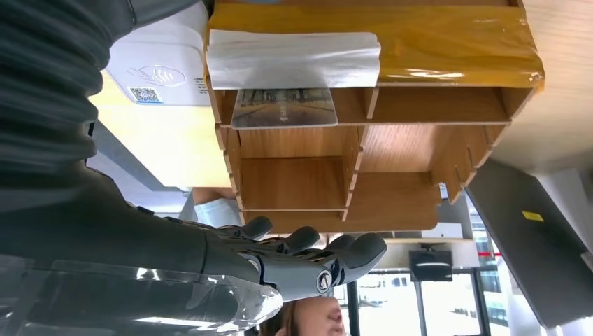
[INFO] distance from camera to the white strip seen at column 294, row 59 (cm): 16.2
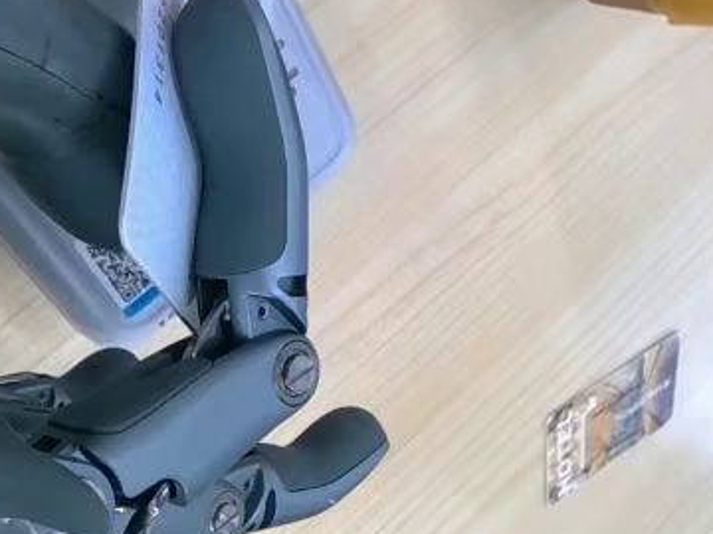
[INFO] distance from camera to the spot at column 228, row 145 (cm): 12.7
